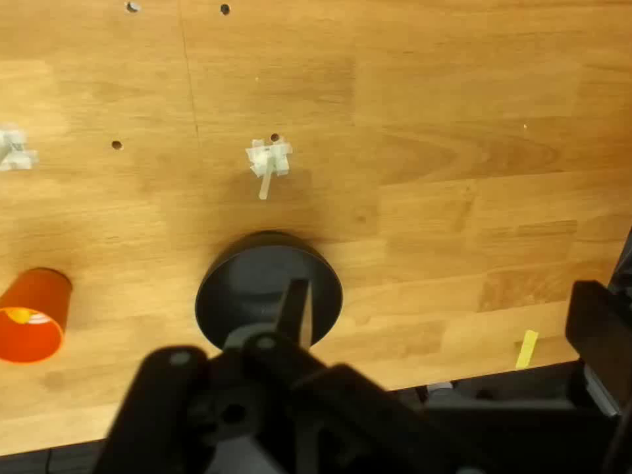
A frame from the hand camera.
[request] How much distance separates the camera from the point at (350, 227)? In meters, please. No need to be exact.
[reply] 0.60 m.
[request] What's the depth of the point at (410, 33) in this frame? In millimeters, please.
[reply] It's about 491 mm away.
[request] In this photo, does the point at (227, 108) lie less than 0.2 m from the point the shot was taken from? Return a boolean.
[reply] False
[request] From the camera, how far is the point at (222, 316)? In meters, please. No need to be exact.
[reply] The point at (222, 316) sits about 0.60 m away.
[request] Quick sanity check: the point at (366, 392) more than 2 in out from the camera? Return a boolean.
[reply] True
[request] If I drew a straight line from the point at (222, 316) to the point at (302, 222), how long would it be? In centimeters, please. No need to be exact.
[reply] Best guess: 15 cm.
